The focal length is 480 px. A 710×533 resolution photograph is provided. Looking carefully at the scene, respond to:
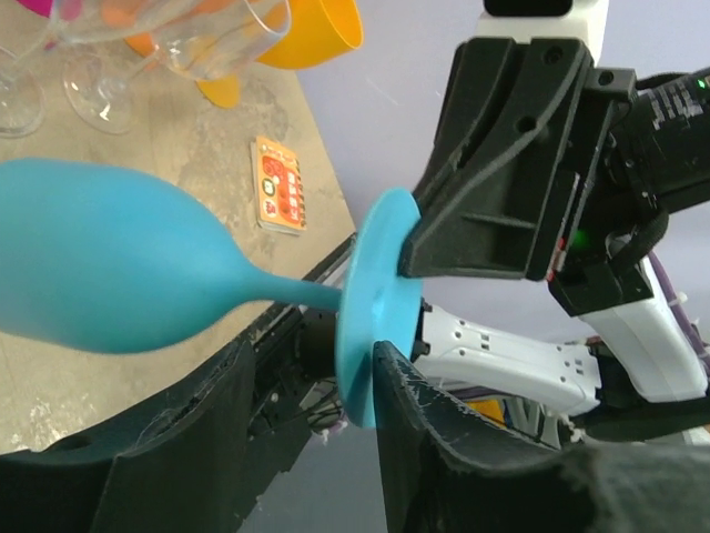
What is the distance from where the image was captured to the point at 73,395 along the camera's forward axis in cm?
32.1

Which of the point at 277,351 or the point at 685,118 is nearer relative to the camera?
the point at 685,118

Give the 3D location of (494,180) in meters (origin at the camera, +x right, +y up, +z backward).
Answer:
(0.055, 0.034, -0.192)

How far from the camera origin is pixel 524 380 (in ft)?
1.532

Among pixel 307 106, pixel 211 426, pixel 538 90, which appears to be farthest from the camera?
pixel 307 106

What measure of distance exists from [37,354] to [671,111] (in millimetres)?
400

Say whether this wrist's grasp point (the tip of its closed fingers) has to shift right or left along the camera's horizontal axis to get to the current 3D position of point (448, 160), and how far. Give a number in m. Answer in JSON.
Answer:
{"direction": "right", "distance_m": 0.050}

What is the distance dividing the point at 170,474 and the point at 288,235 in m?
0.527

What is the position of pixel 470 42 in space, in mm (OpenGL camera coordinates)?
(51, 99, -212)

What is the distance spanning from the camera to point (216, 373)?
111 mm

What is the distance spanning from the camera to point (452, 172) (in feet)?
0.601

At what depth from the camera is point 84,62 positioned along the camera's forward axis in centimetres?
38.4

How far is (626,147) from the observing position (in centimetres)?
25.9

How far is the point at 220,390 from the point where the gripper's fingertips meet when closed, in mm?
52

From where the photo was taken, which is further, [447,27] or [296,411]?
[447,27]

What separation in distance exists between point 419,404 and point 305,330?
451 millimetres

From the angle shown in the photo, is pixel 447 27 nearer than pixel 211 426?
No

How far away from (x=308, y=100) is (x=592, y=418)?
55.9cm

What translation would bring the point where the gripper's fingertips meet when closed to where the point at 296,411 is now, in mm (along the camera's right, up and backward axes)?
(-50, -129, -362)

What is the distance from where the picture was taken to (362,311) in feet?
0.453

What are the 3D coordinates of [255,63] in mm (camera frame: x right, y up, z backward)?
(-127, 257, -600)

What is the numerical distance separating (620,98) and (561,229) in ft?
0.191

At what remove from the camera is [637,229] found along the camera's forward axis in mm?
294

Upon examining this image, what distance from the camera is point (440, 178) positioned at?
7.12 inches

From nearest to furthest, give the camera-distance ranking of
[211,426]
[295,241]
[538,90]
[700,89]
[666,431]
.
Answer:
[211,426], [538,90], [700,89], [666,431], [295,241]

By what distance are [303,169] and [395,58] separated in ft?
0.656

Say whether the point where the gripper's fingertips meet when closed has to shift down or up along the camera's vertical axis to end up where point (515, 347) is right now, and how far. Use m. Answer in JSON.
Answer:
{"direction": "down", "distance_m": 0.054}
